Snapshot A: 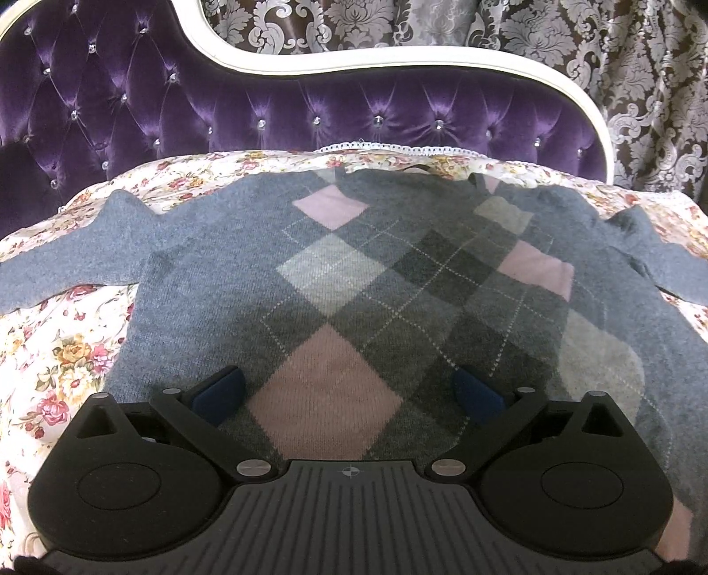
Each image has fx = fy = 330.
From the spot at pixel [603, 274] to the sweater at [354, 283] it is 0.18 m.
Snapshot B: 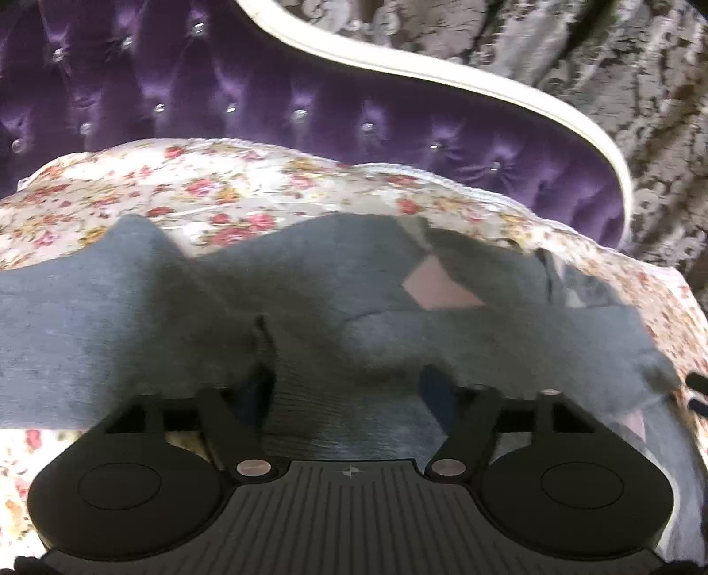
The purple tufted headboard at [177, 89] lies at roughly 0.31 m from the camera.
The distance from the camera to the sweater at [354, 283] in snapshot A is 0.19 m.
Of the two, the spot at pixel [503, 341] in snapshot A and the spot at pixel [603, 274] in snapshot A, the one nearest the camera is the spot at pixel [503, 341] in snapshot A.
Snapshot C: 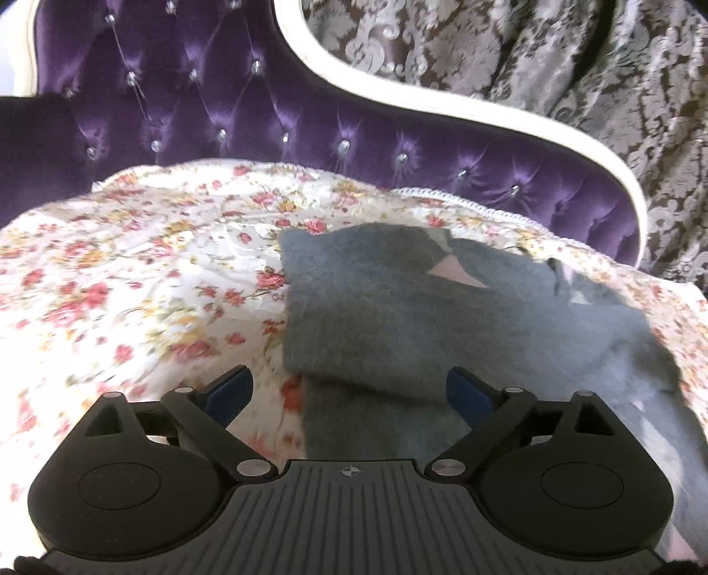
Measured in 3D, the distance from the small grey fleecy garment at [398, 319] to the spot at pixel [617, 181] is 0.58 m.
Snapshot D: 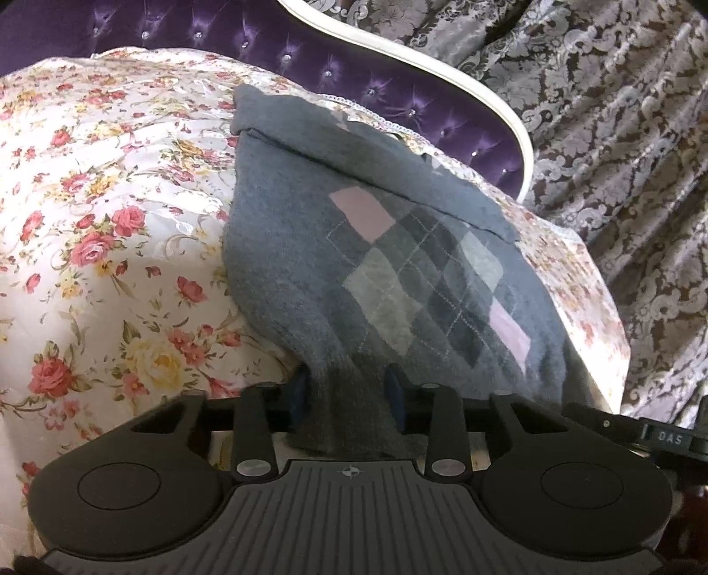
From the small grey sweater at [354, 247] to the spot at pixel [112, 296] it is 0.16 m.
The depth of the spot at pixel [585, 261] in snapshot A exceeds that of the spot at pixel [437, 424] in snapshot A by 0.09 m.
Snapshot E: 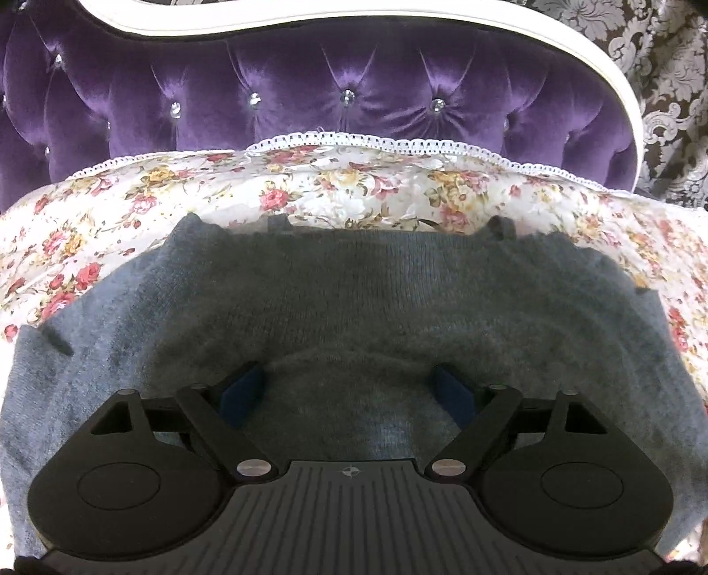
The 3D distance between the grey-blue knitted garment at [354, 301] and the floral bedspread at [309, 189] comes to 0.11 m.
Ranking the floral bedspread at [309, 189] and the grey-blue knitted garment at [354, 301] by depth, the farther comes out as the floral bedspread.
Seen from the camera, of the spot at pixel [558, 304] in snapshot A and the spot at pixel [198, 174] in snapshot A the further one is the spot at pixel [198, 174] in snapshot A.
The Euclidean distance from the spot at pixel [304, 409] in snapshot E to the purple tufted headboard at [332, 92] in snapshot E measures 0.29 m.
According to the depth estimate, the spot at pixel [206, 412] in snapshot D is 0.09 m from the camera.
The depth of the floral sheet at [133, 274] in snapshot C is 0.20 m.
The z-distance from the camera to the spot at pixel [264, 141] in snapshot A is 0.48 m.
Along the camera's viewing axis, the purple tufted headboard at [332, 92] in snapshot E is 0.28 m out.
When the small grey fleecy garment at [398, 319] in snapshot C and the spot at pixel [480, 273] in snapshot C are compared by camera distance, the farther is the spot at pixel [480, 273] in snapshot C.
